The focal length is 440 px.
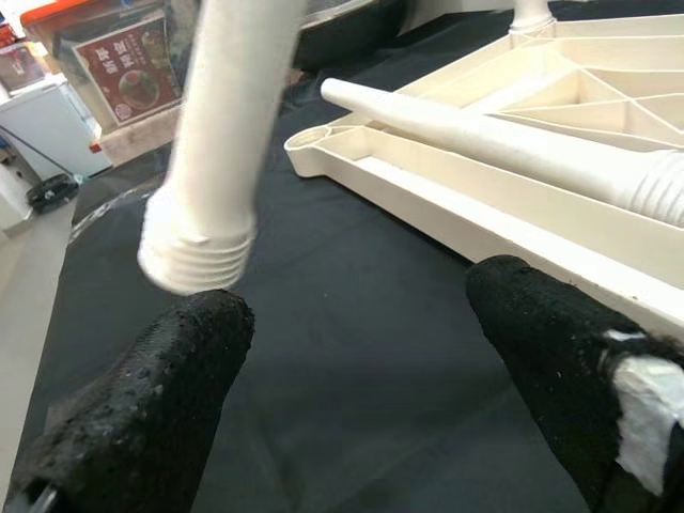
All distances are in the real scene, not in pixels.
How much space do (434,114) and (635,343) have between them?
0.320m

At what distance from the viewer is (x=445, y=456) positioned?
0.193 m

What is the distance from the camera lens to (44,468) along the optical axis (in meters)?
0.052

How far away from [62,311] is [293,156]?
0.271 metres

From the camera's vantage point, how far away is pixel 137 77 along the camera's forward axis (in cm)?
105.2

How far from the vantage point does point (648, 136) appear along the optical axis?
310mm

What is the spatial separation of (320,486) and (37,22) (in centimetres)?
118.0

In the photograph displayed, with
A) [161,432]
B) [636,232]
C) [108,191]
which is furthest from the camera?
[108,191]

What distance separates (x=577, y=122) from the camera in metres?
0.336

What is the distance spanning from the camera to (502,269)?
0.311ft

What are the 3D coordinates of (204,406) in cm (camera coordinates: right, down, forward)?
(-2.5, 2.6, 7.6)

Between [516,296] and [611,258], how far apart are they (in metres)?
0.176

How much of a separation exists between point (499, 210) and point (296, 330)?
158 mm

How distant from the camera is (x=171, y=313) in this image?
82mm

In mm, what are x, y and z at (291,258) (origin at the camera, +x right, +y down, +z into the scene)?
(-46, 2, 359)

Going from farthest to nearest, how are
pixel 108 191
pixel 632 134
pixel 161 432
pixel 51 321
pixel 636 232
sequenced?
pixel 108 191 → pixel 51 321 → pixel 632 134 → pixel 636 232 → pixel 161 432

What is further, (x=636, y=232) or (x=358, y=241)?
(x=358, y=241)

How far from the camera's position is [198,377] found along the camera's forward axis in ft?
0.243

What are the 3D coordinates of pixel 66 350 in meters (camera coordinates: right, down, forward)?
(-0.229, 0.077, 0.355)

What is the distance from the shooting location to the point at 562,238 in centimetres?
25.0

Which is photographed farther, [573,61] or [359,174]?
[573,61]

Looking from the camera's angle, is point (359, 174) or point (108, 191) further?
point (108, 191)

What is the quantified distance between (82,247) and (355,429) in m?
0.453
